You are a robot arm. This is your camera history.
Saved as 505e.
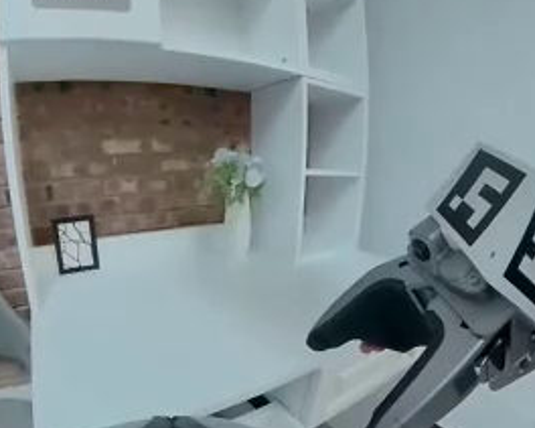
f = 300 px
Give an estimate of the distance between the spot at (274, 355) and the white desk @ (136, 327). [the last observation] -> 9.0 in
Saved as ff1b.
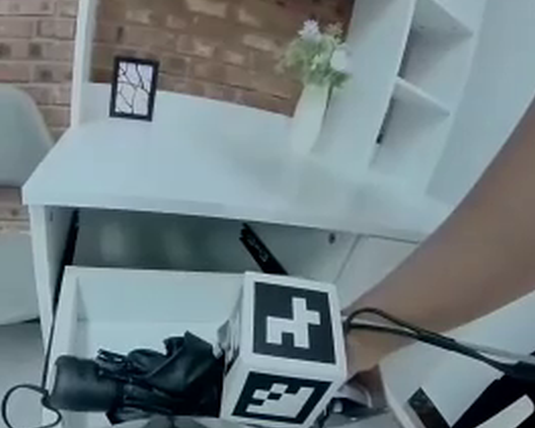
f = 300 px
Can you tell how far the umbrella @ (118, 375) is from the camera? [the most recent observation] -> 6.7 in
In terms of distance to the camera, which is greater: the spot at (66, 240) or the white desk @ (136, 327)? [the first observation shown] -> the spot at (66, 240)
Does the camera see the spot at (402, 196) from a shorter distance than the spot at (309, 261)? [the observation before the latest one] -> no
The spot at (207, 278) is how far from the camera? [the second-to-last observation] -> 27.7 in
